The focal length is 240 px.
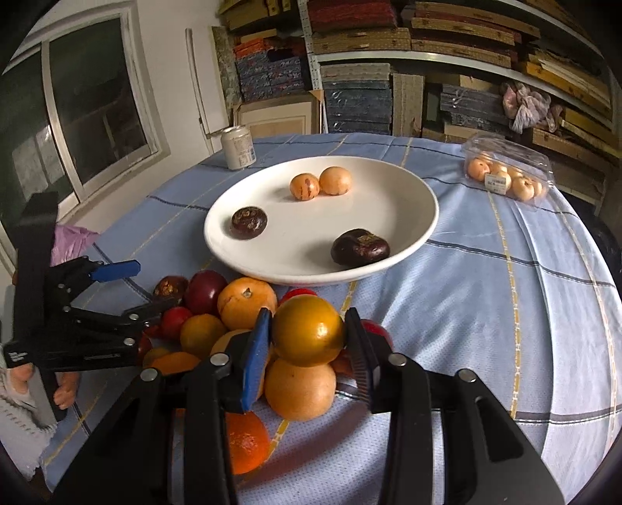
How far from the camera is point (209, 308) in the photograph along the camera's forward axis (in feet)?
0.559

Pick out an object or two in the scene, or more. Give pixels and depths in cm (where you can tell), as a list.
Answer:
- white wall (171, 58)
- dark window (97, 105)
- blue checked cloth (505, 291): 15.9 cm

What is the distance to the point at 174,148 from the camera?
1.176 metres

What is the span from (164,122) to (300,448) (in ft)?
5.069

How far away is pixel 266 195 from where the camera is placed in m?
0.325

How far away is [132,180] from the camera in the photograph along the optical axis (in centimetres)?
97.4

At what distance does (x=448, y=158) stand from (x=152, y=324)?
0.530m

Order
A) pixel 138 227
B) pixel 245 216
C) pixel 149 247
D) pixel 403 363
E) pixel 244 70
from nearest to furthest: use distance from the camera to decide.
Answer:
pixel 403 363 < pixel 245 216 < pixel 149 247 < pixel 138 227 < pixel 244 70

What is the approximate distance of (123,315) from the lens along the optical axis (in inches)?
5.30

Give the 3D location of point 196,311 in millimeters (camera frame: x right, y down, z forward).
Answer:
(-87, 44, 170)

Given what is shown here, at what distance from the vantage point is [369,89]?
1.024m

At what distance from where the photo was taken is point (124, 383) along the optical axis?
0.463 ft

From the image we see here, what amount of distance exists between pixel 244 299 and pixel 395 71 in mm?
1381

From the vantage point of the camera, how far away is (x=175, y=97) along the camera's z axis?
103.7 cm

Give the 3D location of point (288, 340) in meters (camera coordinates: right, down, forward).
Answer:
(-0.008, 0.038, 0.101)

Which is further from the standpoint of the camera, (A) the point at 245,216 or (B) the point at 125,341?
(A) the point at 245,216

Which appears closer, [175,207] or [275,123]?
[175,207]

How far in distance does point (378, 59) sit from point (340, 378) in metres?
1.394
